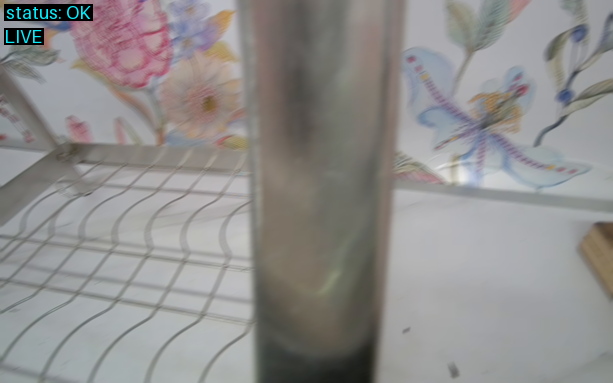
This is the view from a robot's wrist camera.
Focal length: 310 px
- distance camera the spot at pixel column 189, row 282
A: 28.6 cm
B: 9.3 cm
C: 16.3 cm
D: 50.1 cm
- A
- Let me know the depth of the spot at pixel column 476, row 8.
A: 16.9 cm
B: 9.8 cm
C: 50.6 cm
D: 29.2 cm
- D
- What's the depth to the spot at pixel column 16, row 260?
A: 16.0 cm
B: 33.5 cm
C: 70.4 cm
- B
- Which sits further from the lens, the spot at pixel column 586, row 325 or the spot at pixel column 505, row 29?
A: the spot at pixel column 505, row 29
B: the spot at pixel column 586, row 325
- A
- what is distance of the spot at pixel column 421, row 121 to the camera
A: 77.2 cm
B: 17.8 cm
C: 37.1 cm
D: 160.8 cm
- C
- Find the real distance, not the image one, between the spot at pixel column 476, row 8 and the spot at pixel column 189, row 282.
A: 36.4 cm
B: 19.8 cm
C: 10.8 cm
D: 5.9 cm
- A
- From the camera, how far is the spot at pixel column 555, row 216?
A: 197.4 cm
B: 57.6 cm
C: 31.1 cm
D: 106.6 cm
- C
